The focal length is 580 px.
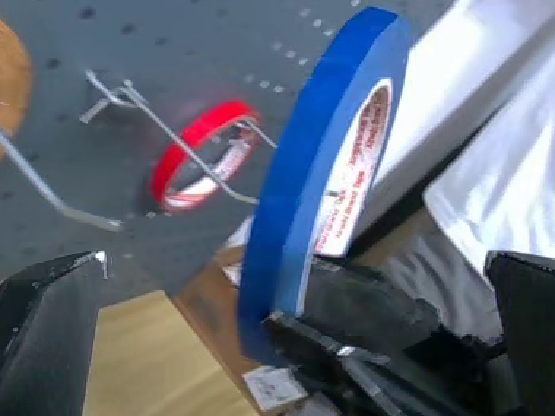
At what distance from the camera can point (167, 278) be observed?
53.3 centimetres

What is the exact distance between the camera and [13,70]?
0.190 m

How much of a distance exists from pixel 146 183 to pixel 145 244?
94 mm

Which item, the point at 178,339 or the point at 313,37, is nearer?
the point at 313,37

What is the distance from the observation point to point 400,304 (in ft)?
0.545

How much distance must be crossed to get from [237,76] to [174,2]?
93 millimetres

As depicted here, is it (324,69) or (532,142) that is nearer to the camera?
(324,69)

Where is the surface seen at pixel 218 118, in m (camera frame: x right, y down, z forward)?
(-0.034, -0.051, 0.333)

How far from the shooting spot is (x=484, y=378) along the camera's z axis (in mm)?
163

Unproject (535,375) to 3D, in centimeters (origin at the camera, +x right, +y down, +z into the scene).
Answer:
(4.1, 2.7, 9.3)

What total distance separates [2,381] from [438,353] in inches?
4.99

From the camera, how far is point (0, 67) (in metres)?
0.184

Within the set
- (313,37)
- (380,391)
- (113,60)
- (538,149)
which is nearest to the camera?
(380,391)

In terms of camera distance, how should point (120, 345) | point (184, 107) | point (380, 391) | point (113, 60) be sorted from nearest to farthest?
point (380, 391), point (113, 60), point (184, 107), point (120, 345)

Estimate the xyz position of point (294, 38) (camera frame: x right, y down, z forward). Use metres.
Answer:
(0.010, -0.100, 0.344)

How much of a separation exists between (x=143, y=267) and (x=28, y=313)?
40.6 cm

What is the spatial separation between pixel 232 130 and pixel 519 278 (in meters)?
0.284

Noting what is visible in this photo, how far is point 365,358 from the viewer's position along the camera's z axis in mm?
139

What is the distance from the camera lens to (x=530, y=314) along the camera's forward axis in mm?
95

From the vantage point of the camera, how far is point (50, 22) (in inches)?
7.68

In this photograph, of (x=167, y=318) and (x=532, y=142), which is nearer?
(x=167, y=318)

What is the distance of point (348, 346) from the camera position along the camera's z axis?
0.140 m
